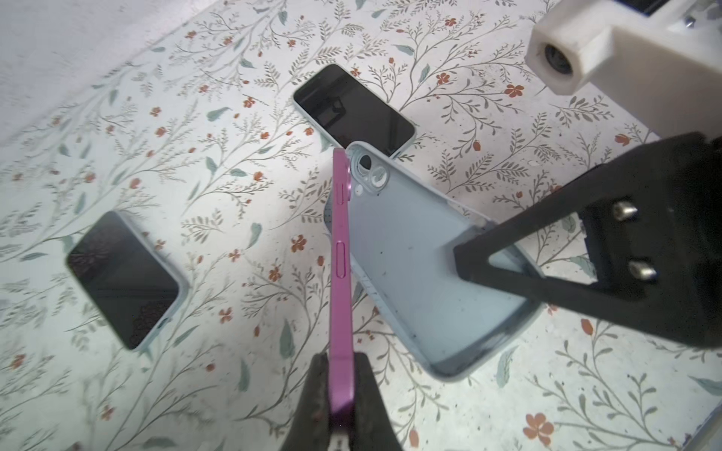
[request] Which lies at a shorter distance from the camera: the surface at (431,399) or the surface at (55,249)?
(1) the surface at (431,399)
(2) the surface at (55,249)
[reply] 1
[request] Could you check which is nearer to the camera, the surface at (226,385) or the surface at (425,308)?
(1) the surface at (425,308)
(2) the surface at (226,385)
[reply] 1
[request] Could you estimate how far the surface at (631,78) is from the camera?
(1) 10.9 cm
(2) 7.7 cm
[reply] 1
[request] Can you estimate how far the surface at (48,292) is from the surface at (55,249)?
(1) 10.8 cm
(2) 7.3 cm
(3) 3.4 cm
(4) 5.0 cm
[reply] 4
